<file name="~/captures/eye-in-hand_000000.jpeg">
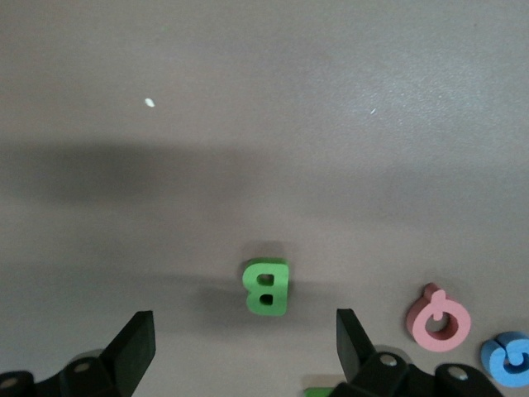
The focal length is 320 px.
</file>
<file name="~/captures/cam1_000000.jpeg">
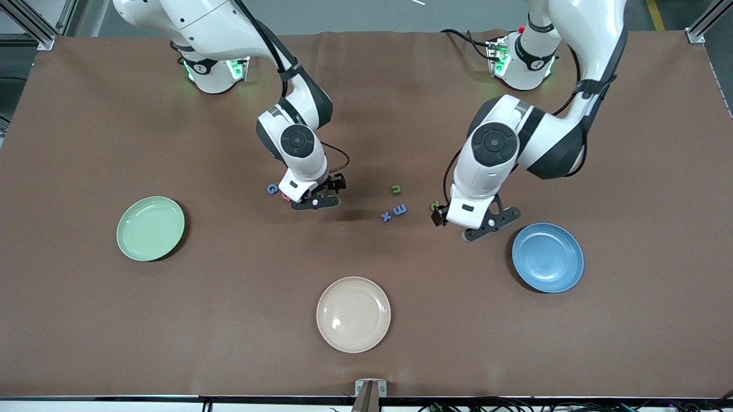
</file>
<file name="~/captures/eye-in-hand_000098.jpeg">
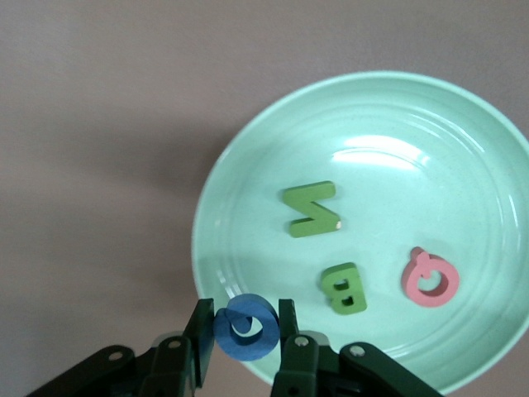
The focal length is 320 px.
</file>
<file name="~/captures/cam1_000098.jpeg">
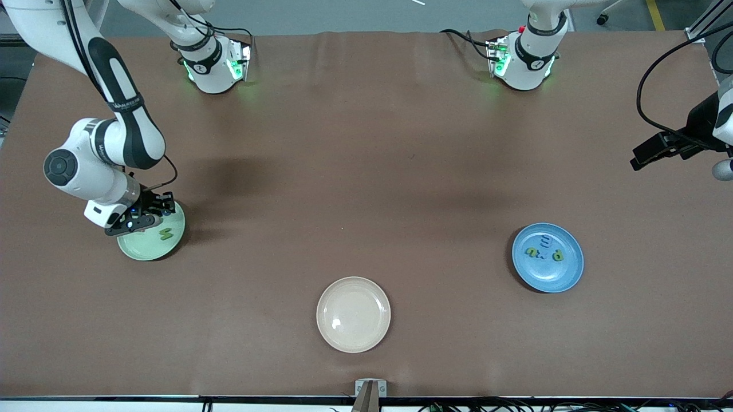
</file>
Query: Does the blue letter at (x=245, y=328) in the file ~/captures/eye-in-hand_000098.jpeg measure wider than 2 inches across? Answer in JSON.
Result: {"estimate": false}
